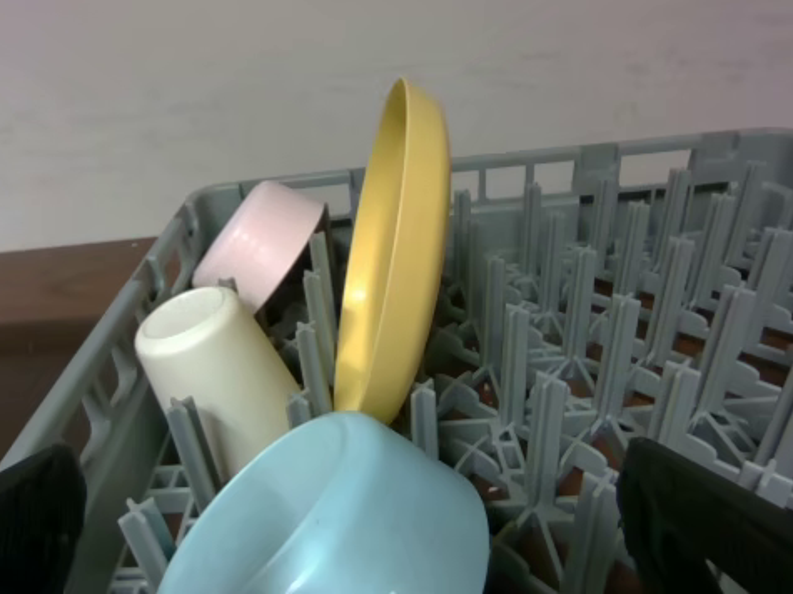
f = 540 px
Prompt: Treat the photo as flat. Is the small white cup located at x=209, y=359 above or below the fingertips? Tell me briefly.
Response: The small white cup located at x=209, y=359 appears above the fingertips in the photo.

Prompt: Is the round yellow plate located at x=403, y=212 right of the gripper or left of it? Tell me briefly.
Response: Right, that's it.

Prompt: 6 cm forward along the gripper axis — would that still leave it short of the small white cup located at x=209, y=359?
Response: Yep

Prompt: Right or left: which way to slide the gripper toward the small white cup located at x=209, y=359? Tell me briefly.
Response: Left, I think.

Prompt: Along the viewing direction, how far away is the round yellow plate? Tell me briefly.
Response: Looks like 19.9 cm.

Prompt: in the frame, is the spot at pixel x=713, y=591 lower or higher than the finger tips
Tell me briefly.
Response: The spot at pixel x=713, y=591 is lower in the frame.

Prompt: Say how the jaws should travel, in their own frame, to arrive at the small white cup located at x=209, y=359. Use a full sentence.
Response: It's 6.2 cm to the left, 6.3 cm down and 14.5 cm forward.

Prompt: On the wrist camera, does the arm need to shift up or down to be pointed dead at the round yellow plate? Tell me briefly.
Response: Should be up.

